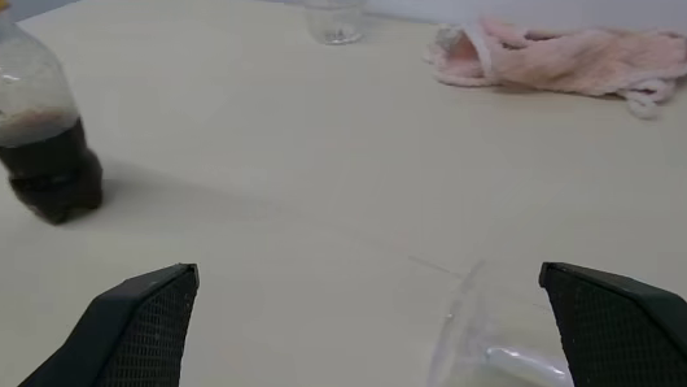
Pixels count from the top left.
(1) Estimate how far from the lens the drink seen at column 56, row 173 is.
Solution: Approximately 34.6 centimetres.
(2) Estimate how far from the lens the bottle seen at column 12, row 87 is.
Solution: Approximately 31.1 centimetres.
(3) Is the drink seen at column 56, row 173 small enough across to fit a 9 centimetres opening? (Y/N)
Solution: Y.
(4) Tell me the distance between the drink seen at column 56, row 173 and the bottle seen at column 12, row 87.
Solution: Approximately 6.1 centimetres.
